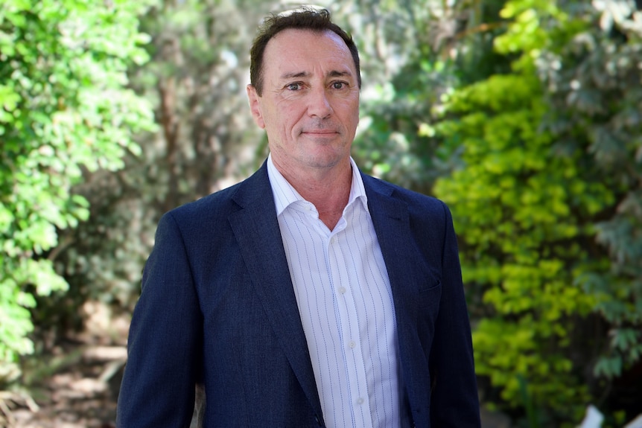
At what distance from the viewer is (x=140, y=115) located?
4145 millimetres

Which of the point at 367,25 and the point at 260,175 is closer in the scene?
the point at 260,175

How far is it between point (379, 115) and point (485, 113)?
0.94 metres

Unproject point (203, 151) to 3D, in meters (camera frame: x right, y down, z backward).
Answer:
(-1.60, -0.85, -9.37)

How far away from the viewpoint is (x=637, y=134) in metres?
4.50

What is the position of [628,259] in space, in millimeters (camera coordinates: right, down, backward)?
(2061, 305, -4621)

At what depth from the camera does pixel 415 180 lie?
227 inches

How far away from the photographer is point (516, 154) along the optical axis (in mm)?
5074

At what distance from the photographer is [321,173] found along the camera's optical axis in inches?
71.4

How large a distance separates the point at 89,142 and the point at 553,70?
309 centimetres

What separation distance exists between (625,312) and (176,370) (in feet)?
12.8

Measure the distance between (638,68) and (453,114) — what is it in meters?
1.84

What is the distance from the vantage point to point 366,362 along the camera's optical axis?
68.3 inches

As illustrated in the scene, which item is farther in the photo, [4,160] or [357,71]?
[4,160]

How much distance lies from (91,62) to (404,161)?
9.14 feet

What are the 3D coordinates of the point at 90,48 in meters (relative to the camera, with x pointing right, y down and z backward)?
(-1.25, -0.89, -3.73)

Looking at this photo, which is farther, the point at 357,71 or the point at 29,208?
the point at 29,208

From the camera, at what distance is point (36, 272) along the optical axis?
3879 millimetres

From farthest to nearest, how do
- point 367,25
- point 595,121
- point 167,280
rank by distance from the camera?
point 367,25, point 595,121, point 167,280

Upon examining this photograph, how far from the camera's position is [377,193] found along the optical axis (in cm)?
195

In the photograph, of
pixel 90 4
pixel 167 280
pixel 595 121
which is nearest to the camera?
pixel 167 280

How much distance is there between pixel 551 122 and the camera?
4.88 m

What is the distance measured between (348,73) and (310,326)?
0.67 meters
